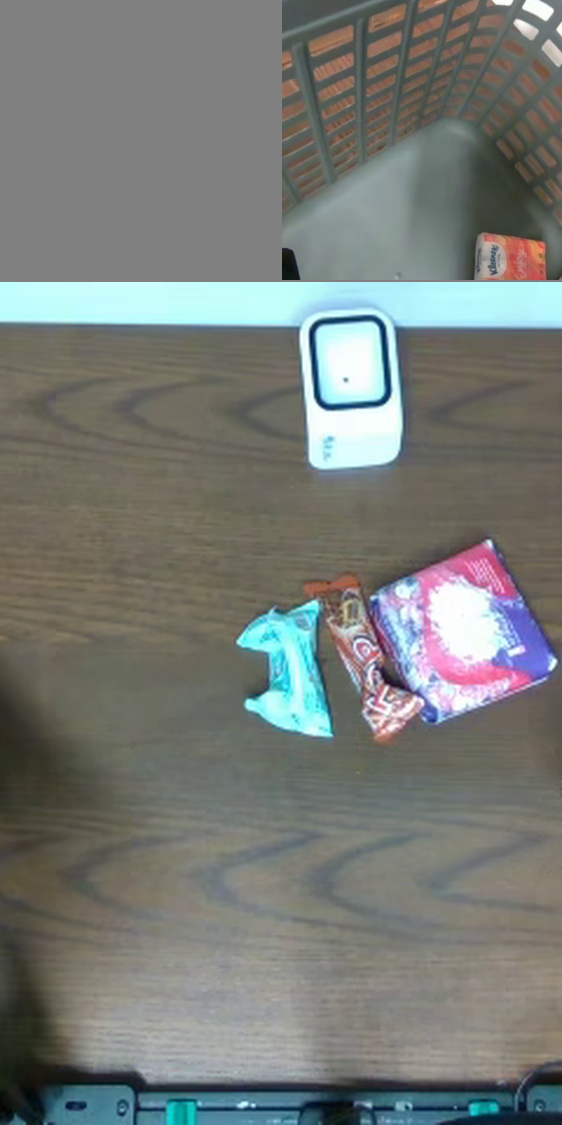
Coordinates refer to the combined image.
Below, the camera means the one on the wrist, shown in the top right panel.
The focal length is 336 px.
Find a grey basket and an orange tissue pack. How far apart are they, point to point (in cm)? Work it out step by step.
Grey basket: pixel (385, 88), depth ≈ 25.9 cm
Orange tissue pack: pixel (509, 264), depth ≈ 34.1 cm
Gap across the image ≈ 19.8 cm
Depth gap = 34.1 − 25.9 = 8.2 cm
Distance = √(gap across the image² + depth gap²) = √(19.8² + 8.2²) = 21.4 cm
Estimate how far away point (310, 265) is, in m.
0.315
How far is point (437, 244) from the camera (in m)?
0.356
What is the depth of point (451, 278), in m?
0.347
